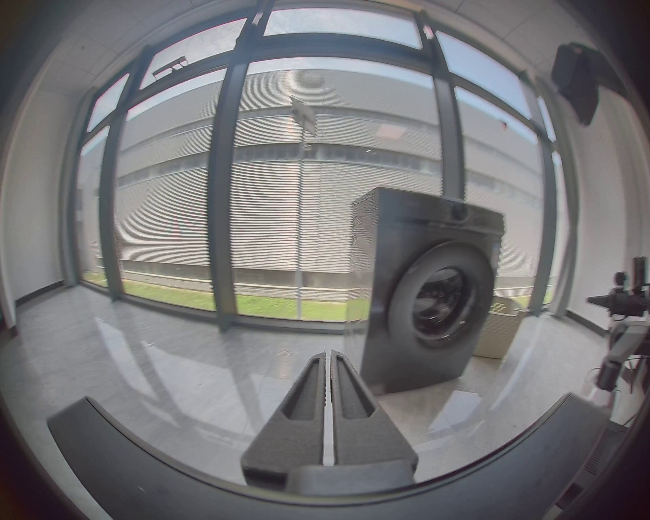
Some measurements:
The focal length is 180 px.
Subtracting the depth of the surface at x=475, y=300 from that of the surface at x=460, y=137 gives 0.228 metres.
The range from the camera to the surface at x=430, y=274 is 0.547 metres.
Looking through the camera, the surface at x=350, y=314 is about 0.804 metres away.
Looking through the camera, the surface at x=294, y=365 is about 0.853 metres away.
